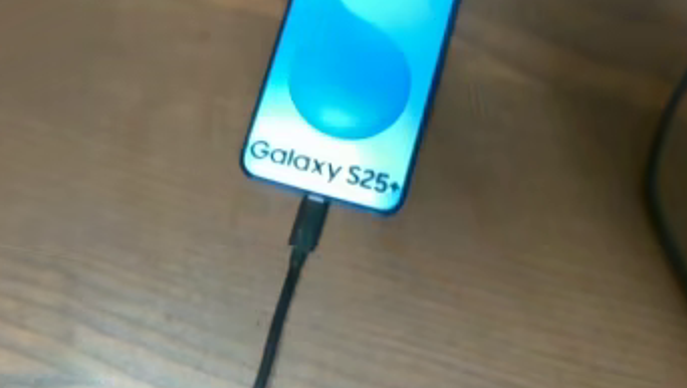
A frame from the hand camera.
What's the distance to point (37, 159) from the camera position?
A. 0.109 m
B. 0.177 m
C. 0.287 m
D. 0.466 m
C. 0.287 m
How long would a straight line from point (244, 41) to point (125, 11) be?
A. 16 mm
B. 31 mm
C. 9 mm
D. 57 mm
D. 57 mm
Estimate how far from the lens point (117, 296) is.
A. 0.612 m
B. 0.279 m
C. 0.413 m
B. 0.279 m
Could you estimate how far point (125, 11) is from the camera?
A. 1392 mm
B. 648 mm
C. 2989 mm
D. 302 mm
D. 302 mm
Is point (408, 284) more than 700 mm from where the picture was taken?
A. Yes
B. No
B. No
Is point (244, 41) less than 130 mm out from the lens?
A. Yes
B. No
B. No
